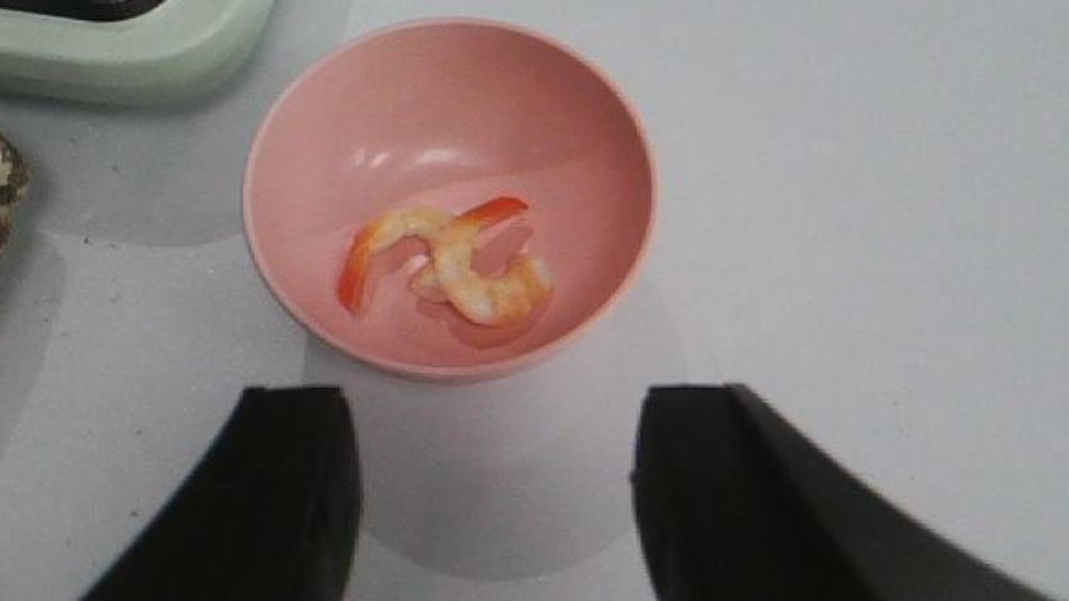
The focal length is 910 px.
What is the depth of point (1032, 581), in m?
0.289
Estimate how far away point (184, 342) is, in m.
0.331
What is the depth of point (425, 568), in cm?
29.2
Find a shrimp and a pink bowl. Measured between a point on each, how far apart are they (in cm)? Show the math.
Shrimp: at (396, 225), depth ≈ 33.7 cm
Pink bowl: at (450, 114), depth ≈ 34.3 cm
Offset across the image ≈ 4.6 cm
Depth offset = 34.3 - 33.7 = 0.6 cm
Distance = √(offset across the image² + depth offset²) = √(4.6² + 0.6²) = 4.6 cm
